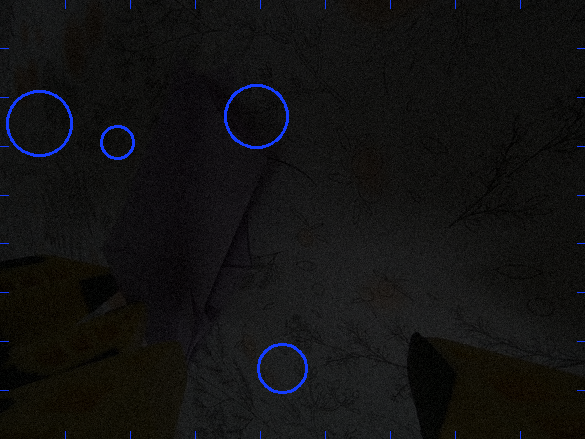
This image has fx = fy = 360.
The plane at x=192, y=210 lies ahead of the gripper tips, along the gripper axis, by 10.5 cm.
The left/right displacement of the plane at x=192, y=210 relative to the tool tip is 5.5 cm to the left.
